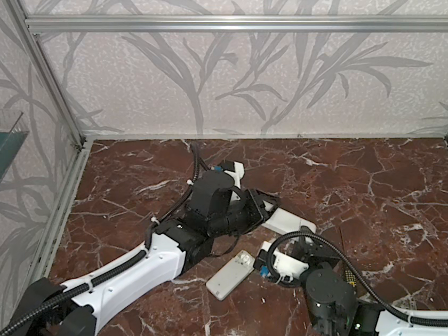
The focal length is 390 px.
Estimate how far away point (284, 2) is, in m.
0.962
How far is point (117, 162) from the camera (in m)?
1.193
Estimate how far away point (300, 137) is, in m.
1.276
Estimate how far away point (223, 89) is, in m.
1.163
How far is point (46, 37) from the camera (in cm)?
101.7
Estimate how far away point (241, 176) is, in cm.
80.1
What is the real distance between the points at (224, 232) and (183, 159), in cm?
53.5
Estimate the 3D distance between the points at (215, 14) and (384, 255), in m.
0.736
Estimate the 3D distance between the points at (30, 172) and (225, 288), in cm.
60.1
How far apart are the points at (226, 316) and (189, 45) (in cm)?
69.1
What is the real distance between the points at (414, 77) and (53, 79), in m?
1.020
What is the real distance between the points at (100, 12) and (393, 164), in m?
0.909
